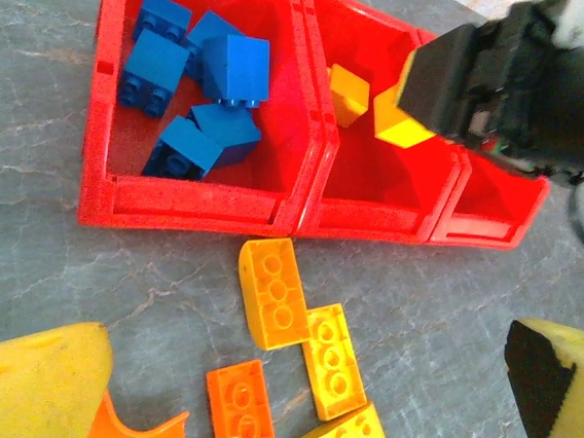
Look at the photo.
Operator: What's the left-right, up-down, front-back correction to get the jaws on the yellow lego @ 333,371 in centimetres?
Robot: Right: 1.8 centimeters / down: 14.0 centimeters / forward: 11.0 centimeters
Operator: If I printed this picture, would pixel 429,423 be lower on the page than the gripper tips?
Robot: Yes
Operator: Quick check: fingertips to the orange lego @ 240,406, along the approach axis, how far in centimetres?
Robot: 7.2 centimeters
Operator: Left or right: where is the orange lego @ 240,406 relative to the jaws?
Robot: Left
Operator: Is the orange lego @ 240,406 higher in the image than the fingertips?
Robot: No
